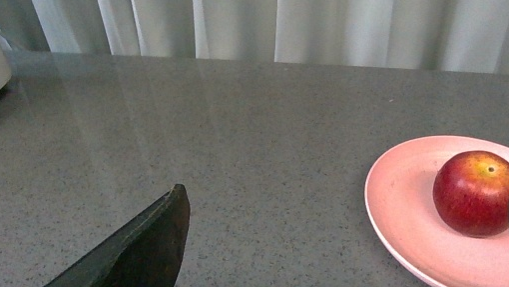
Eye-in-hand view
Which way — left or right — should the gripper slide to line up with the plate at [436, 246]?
right
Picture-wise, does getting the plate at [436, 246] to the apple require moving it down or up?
up
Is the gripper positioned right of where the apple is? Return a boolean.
false
